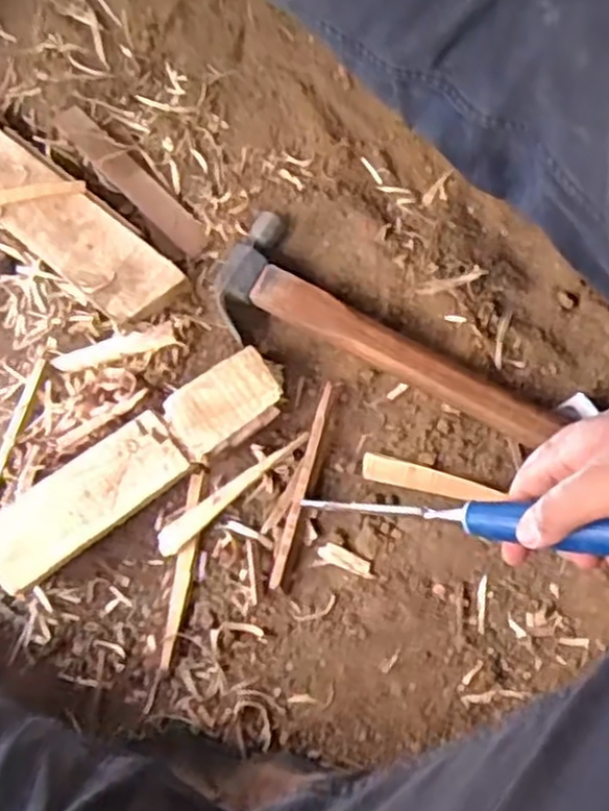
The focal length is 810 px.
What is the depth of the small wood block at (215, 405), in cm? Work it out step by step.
Opposite edges: (174, 437), (276, 372)
True size ≈ 8.0 cm
Apparent size = sqrt((276 - 174)^2 + (437 - 372)^2) = 121 px
Distance = focal length * true size / apparent size = 810 * 8.0 / 121 = 53.6 cm
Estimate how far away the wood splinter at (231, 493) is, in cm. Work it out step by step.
Opposite edges: (161, 556), (302, 433)
True size ≈ 12.1 cm
Apparent size = sqrt((302 - 161)^2 + (556 - 433)^2) = 187 px
Distance = focal length * true size / apparent size = 810 * 12.1 / 187 = 52.4 cm
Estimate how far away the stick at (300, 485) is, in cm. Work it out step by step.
Opposite edges: (331, 384), (271, 590)
True size ≈ 13.9 cm
Apparent size = sqrt((331 - 271)^2 + (590 - 384)^2) = 215 px
Distance = focal length * true size / apparent size = 810 * 13.9 / 215 = 52.4 cm
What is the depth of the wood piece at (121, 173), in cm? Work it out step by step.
Opposite edges: (60, 112), (202, 252)
True size ≈ 14.9 cm
Apparent size = sqrt((202 - 60)^2 + (252 - 112)^2) = 199 px
Distance = focal length * true size / apparent size = 810 * 14.9 / 199 = 60.6 cm
